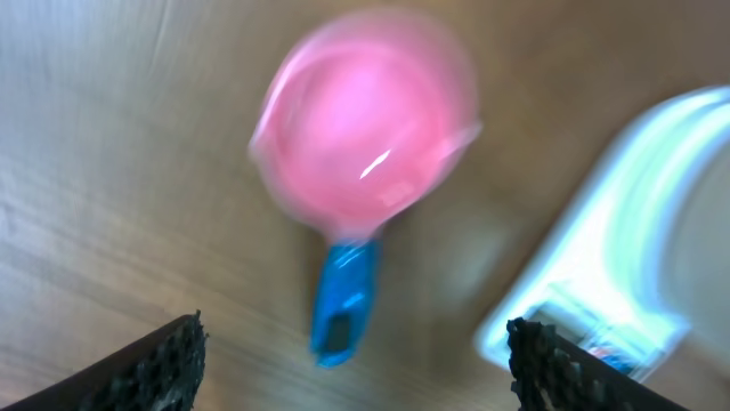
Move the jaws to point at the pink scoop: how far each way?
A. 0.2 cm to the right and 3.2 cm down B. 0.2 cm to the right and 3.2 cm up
B

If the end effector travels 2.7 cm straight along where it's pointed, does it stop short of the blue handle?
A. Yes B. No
A

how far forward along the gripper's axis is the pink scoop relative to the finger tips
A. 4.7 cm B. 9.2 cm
B

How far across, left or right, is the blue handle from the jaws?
0.8 cm to the left

